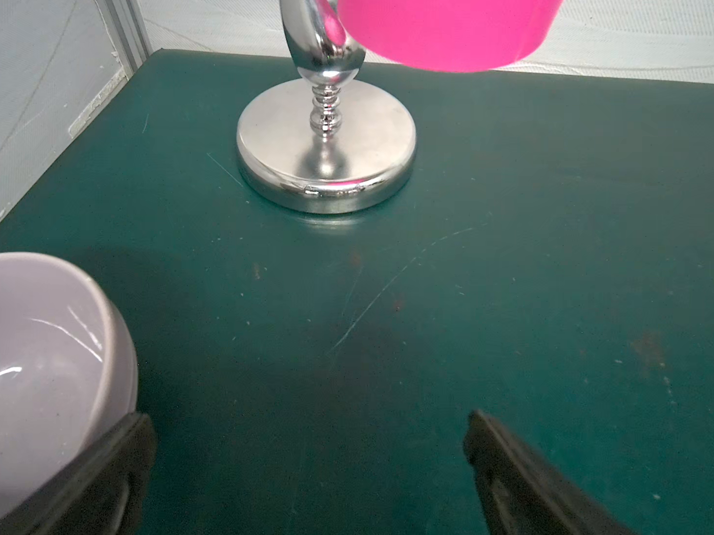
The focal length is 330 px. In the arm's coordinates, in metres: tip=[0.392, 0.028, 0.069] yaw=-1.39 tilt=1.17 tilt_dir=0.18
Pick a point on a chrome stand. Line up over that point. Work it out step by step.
Chrome stand: pixel (325, 160)
Spot straight below the gripper: (311, 468)
Offset right in the picture ≈ 0.012 m
Offset up in the picture ≈ 0.173 m
Picture right, in the arm's axes = (cos(yaw), sin(yaw)) = (cos(-1.39), sin(-1.39)) = (0.180, -0.984)
Picture up, in the arm's axes = (-sin(yaw), cos(yaw)) = (0.984, 0.180)
Move = offset right × picture right + offset up × picture up = 0.012 × (0.180, -0.984) + 0.173 × (0.984, 0.180) = (0.172, 0.019) m
Goal = tip + move = (0.392, 0.028) + (0.172, 0.019) = (0.564, 0.047) m
Distance to move = √(0.172² + 0.019²) = 0.173 m
Lined up before moving (within 0.02 m)? 0.173 ≥ 0.02, so no
